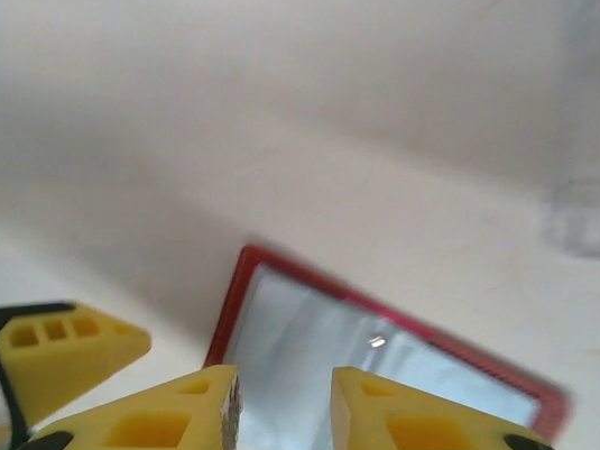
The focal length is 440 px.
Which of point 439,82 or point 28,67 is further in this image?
point 28,67

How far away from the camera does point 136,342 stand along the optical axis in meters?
0.194

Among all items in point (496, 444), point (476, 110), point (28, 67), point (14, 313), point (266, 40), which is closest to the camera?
point (496, 444)

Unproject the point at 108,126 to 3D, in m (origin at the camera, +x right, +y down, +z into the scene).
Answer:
(-0.123, -0.063, 0.276)

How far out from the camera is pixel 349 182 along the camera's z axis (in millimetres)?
213

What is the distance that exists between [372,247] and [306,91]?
8.4cm

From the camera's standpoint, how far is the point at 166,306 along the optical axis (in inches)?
10.30

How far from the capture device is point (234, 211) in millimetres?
240

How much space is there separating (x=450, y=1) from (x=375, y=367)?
0.167 meters

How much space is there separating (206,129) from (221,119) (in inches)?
0.43

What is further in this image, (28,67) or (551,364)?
(28,67)

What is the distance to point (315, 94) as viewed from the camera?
0.219 metres

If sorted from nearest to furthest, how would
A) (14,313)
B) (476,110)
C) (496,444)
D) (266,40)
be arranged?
(496,444) → (14,313) → (476,110) → (266,40)

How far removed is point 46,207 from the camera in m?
0.304

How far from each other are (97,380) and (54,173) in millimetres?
172

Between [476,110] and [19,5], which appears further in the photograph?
[19,5]

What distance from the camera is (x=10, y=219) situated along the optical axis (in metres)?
0.321

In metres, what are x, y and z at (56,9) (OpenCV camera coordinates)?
(-0.166, -0.147, 0.292)

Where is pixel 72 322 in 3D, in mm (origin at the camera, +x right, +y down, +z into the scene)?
(-96, 41, 180)

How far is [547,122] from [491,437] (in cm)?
15.3

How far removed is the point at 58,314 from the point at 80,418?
0.425 feet

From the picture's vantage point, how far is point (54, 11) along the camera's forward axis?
0.961 ft

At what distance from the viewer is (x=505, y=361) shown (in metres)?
0.188
